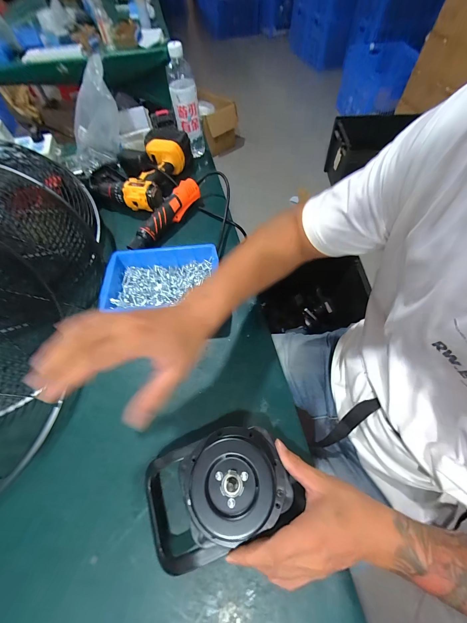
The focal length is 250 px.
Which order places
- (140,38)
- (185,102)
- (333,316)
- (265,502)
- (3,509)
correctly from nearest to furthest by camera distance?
(265,502) → (3,509) → (185,102) → (333,316) → (140,38)

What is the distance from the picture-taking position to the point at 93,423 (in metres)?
0.379

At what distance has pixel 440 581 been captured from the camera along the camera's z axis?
0.264 metres

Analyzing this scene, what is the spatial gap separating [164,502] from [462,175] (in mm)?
464

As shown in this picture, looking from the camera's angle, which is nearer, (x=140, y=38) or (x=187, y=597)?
(x=187, y=597)

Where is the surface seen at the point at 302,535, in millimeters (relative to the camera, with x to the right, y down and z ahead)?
(68, 221, 250)

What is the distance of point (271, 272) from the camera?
1.282 feet

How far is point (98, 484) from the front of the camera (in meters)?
0.342

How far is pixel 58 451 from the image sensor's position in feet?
1.190

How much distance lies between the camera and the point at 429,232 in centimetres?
23.6

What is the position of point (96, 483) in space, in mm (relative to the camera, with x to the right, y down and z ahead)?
(-186, 232, 343)

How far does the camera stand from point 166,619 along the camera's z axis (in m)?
0.278

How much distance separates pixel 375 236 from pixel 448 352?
0.488ft

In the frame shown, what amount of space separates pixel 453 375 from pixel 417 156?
8.68 inches

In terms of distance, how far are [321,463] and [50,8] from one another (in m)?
2.877

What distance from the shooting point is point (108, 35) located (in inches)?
63.94

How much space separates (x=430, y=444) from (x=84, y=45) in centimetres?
237.8

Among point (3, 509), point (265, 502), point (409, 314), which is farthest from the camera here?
point (3, 509)

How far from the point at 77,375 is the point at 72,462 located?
0.234m

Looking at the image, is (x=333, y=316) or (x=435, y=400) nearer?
(x=435, y=400)

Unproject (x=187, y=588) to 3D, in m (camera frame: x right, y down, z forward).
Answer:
(-0.052, 0.314, 0.288)

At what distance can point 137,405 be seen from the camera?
0.814ft
